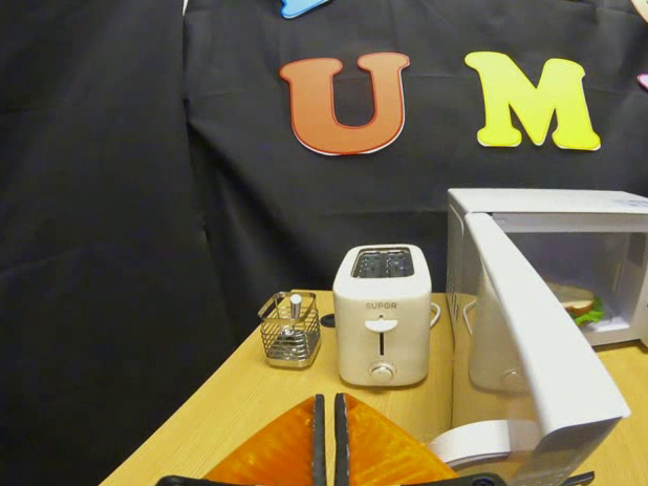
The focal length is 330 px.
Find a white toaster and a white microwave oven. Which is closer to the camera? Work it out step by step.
White toaster: pixel (383, 313), depth ≈ 35.7 cm
White microwave oven: pixel (613, 262), depth ≈ 41.8 cm
Depths: 35.7 < 41.8
Answer: white toaster
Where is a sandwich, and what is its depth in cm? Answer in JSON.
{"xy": [579, 302], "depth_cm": 39.0}
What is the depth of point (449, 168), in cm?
70.9
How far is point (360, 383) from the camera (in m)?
0.40
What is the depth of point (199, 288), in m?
0.76
